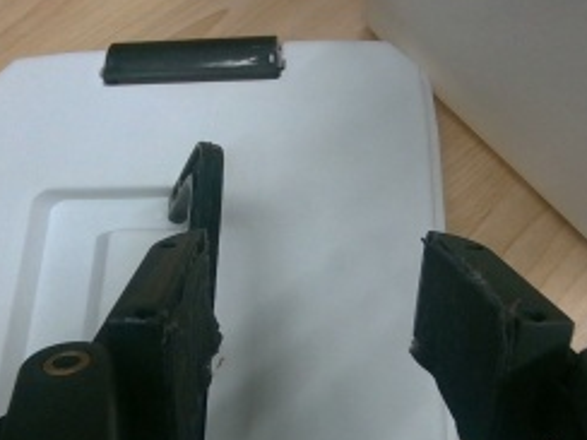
Q: Moving the black latch toward the lid: is that a move to the left or to the right in this view? Format: JSON
A: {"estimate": "right"}
Q: in the picture, is the black latch down or up relative to the lid? Format: JSON
A: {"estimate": "up"}
